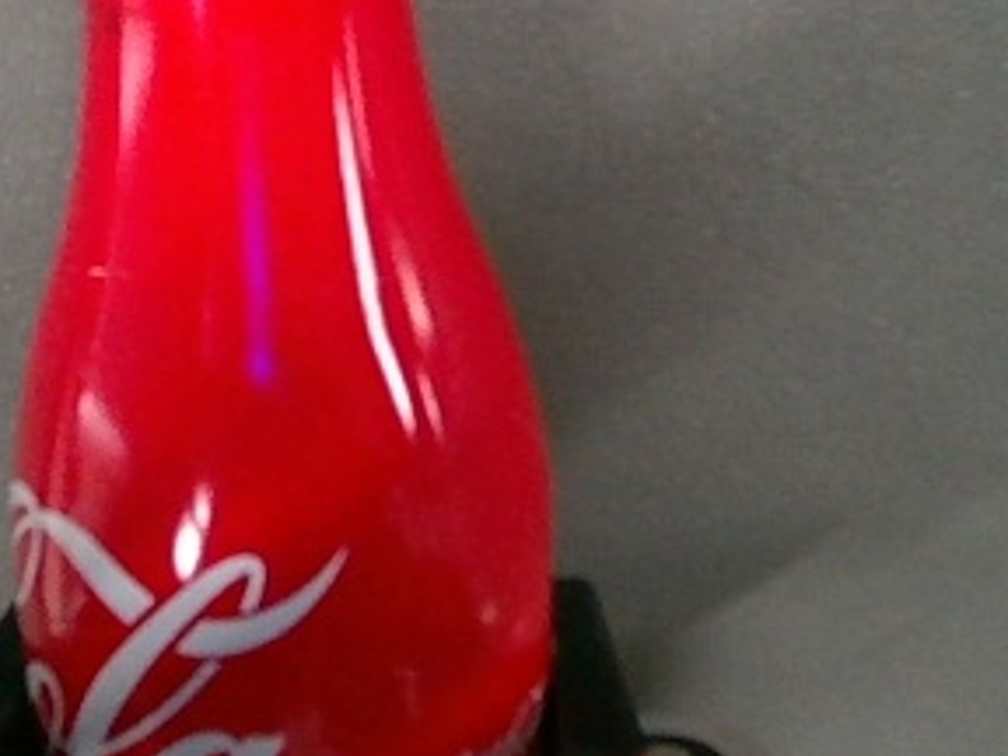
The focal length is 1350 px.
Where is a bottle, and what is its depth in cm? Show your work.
Position in the image: (278, 495)
Endpoints: (43, 313), (505, 313)
Apparent size = 505 - 43 = 462 px
Real size ≈ 4.0 cm
Distance from the camera = focal length × real size / apparent size = 1350 × 4.0 / 462 = 11.7 cm
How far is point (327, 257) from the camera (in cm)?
10.8
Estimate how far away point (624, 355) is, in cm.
15.2
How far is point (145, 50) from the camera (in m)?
0.108
